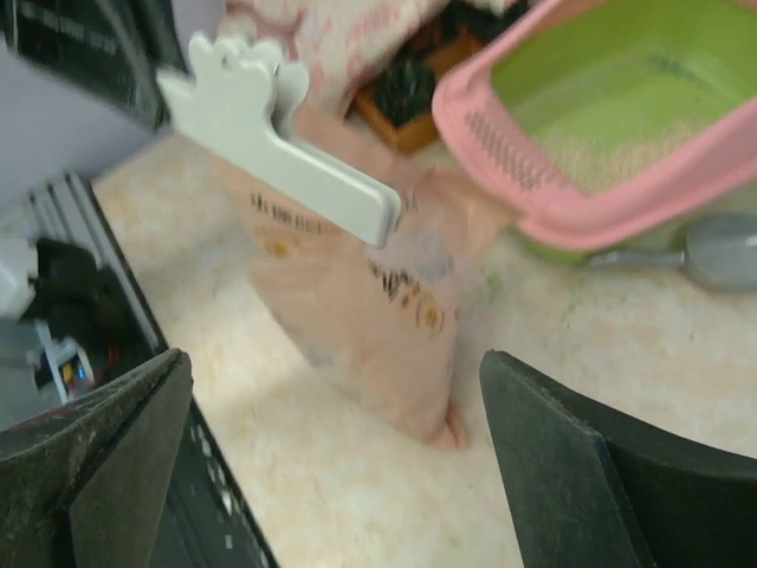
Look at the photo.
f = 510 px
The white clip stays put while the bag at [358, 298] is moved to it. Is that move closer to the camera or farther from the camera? closer
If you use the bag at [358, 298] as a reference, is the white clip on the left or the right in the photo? left
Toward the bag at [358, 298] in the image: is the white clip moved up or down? down
